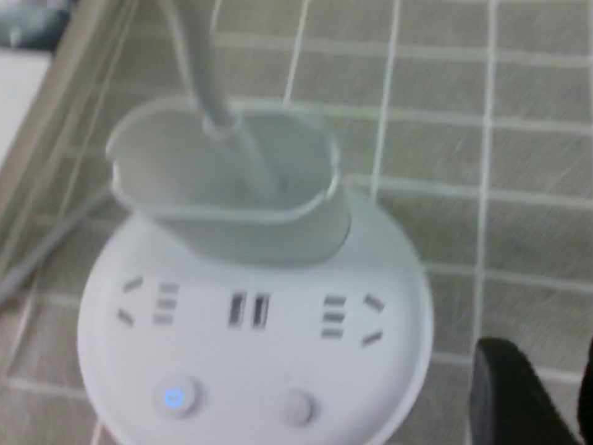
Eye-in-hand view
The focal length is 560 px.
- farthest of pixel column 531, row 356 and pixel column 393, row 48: pixel column 393, row 48
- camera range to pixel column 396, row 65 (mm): 283
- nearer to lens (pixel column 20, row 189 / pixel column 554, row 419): pixel column 554, row 419
